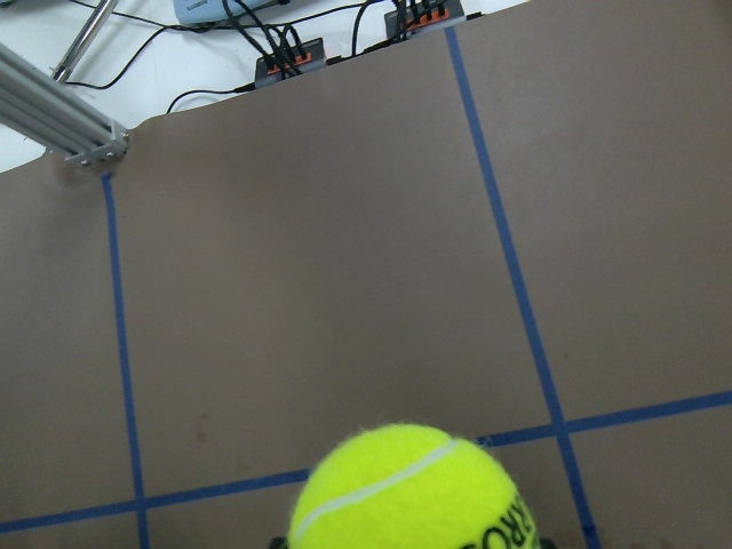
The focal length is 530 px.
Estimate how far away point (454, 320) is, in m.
0.467
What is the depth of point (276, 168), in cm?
54.0
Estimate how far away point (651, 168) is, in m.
0.458
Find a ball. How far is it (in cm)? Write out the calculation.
Position in the image: (403, 486)
Opposite edges: (304, 486), (515, 486)
Size in pixels = 515 − 304 = 211 px
True size ≈ 5.7 cm
Depth = focal length × true size ÷ size in pixels = 530 × 5.7 ÷ 211 = 14.3 cm
